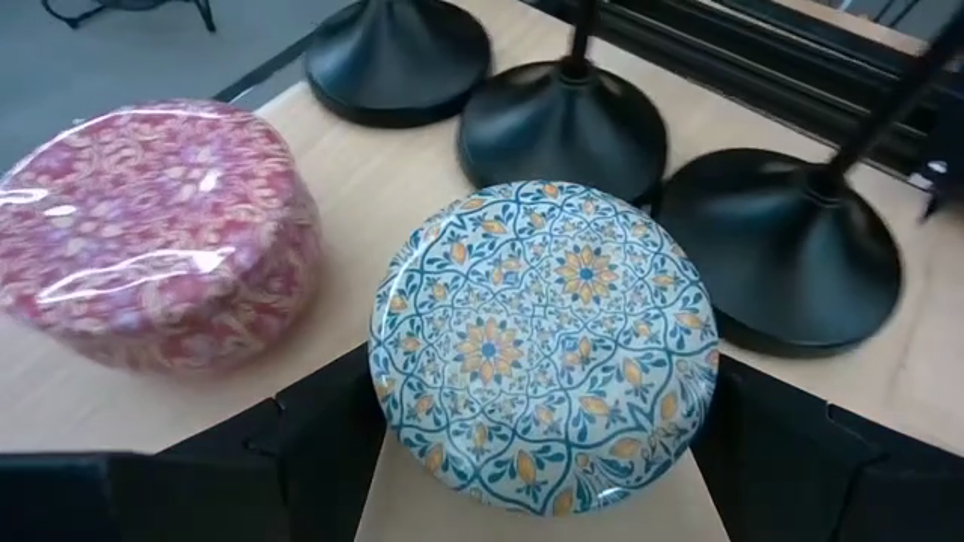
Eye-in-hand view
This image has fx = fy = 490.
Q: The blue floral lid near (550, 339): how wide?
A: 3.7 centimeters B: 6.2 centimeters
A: B
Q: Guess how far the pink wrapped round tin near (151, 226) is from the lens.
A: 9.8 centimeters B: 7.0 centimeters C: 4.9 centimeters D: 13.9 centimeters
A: A
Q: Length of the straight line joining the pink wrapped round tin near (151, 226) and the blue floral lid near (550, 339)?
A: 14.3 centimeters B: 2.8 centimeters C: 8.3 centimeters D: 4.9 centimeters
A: C
